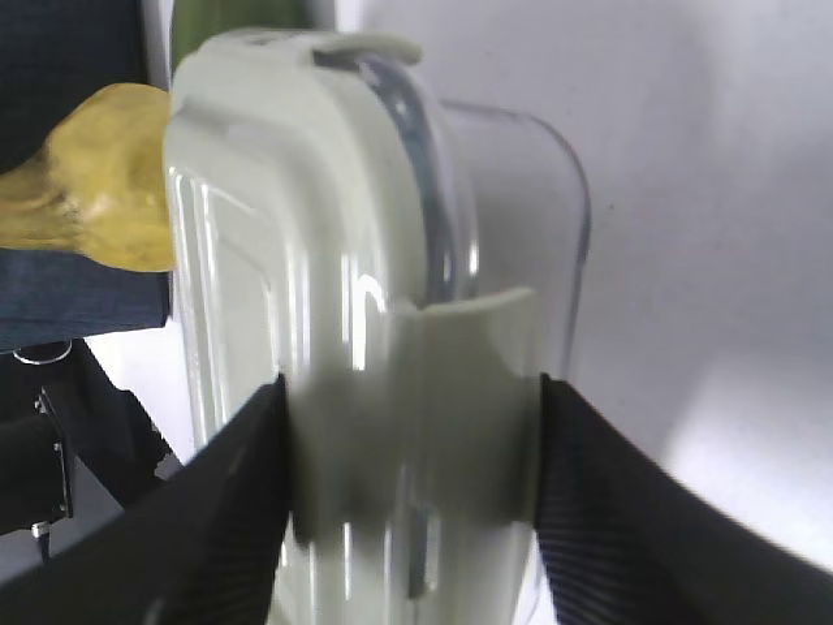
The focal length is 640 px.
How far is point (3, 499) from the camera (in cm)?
60.2
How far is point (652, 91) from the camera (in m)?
0.124
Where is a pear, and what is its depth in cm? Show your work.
Pixel: (96, 176)
Opposite edges: (86, 99), (86, 255)
Size in pixels = 255 − 99 = 156 px
Real size ≈ 5.8 cm
Distance = focal length × real size ÷ size in pixels = 640 × 5.8 ÷ 156 = 23.8 cm
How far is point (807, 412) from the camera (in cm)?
11.5
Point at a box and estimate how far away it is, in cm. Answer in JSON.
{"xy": [326, 262], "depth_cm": 9.1}
